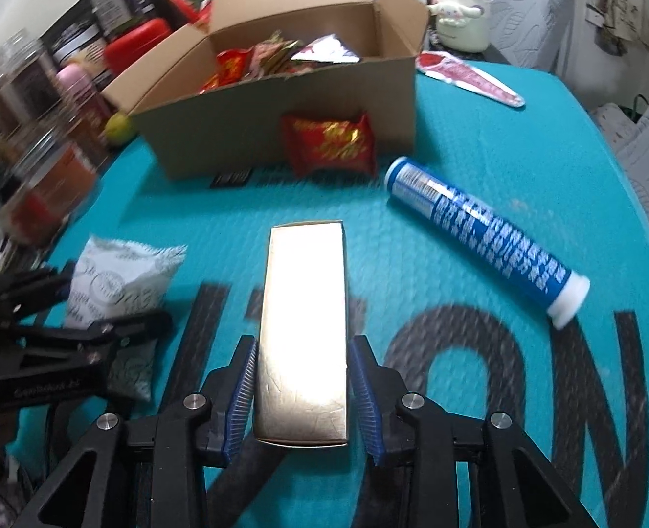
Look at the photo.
Could you work out the distance between the surface at x=169, y=377 and the surface at x=468, y=235 (centimetres)?
Answer:
about 19.7 centimeters
Give me the range from the camera to the surface at x=468, y=235. In centimetres, please.
Answer:
about 16.2 centimeters
Need depth of the surface at x=498, y=287 from the camera. In centimetres, please.
Answer:
about 15.8 centimeters
If I drew a straight line from the surface at x=415, y=451 to the surface at x=174, y=318, how long would it be (centimetres)?
Answer:
about 16.9 centimeters
which of the surface at x=318, y=436 and the surface at x=169, y=377 does the camera see from farther away
Answer:
the surface at x=169, y=377
At what distance from the camera does the surface at x=415, y=451 appear (centimetres)?
Answer:
about 6.0 centimeters
Determine the distance from the surface at x=528, y=179 to the surface at x=498, y=287. In centimetres, please.
Answer:
about 11.2 centimeters
